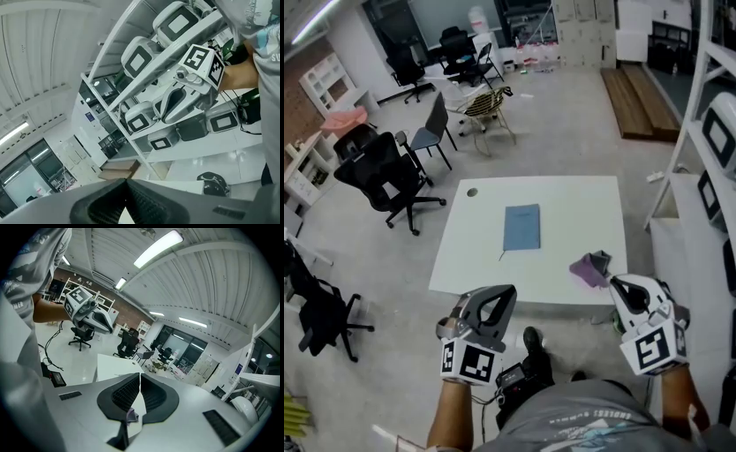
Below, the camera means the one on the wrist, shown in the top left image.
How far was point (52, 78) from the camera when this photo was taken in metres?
1.666

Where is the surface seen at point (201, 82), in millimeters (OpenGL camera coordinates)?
(137, 69, -210)

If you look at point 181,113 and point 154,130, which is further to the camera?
point 154,130

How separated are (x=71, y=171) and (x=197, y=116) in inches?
145.22

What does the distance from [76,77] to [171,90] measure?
8.472 ft

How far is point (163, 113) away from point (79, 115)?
4.505m

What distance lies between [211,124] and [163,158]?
59.9 cm

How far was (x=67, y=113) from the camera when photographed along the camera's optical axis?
10.811 ft

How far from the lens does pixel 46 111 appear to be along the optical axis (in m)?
2.315

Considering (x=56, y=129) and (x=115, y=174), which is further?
(x=56, y=129)

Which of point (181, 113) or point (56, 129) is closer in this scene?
point (181, 113)

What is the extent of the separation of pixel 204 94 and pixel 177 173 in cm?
138.1

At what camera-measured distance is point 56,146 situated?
2.445 meters

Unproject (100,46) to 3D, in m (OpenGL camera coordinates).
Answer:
(-1.907, 3.492, -4.592)

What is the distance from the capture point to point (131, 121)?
1036 mm

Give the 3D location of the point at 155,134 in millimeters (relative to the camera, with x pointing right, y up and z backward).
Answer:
(184, -256, -1140)

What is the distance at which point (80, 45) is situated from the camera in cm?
155.0

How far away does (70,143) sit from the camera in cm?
280.4

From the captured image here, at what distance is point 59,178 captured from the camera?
2431 millimetres

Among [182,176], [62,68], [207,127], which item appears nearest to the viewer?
[207,127]

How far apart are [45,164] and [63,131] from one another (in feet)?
4.847

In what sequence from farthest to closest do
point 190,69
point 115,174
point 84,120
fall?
1. point 84,120
2. point 115,174
3. point 190,69

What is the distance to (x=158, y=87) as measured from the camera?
4.633 feet
